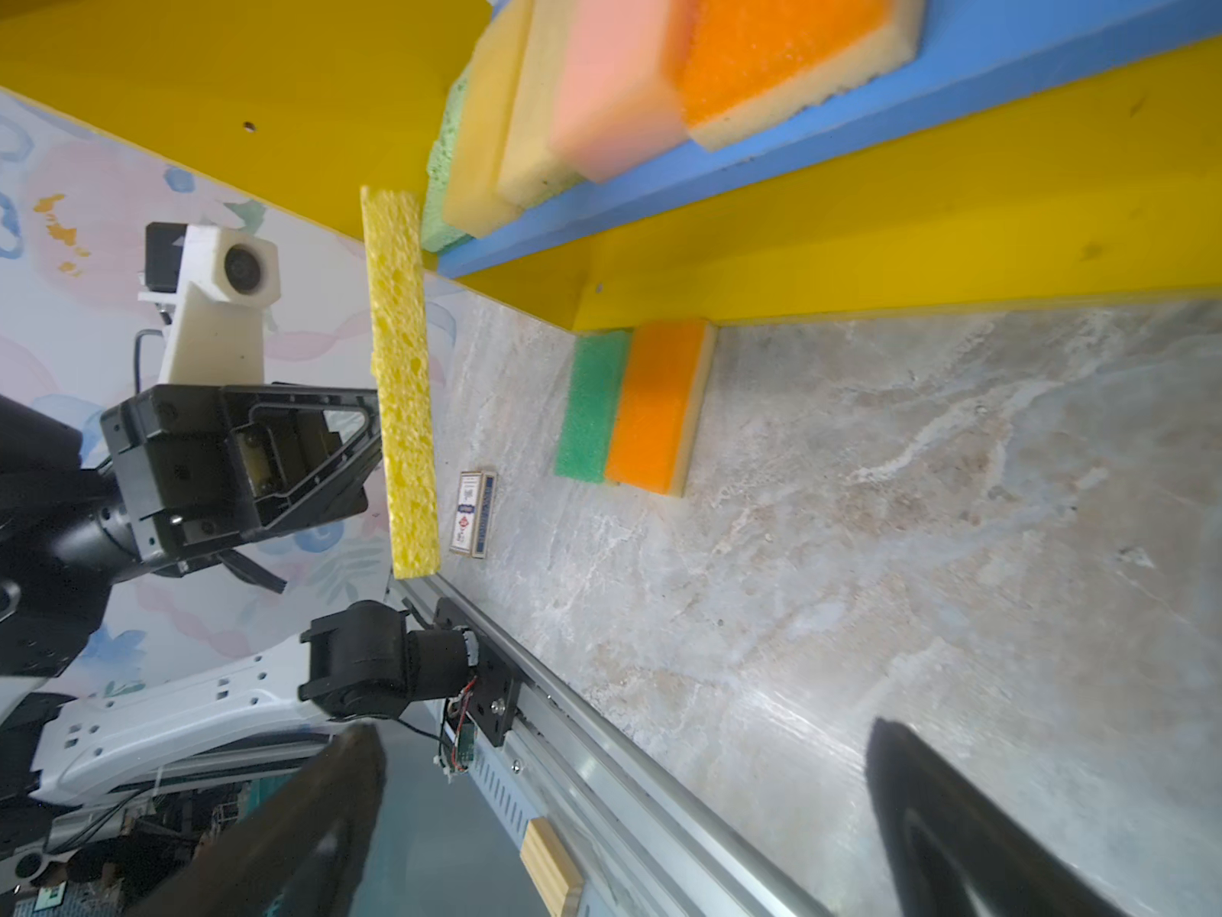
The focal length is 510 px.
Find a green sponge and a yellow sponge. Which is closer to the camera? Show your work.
Green sponge: at (599, 364), depth ≈ 42.9 cm
Yellow sponge: at (390, 208), depth ≈ 15.5 cm
Comparison: 15.5 < 42.9
Answer: yellow sponge
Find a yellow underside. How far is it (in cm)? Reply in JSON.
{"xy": [1200, 170], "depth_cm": 18.1}
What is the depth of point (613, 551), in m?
0.41
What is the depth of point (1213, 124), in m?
0.18
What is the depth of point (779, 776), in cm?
27.2
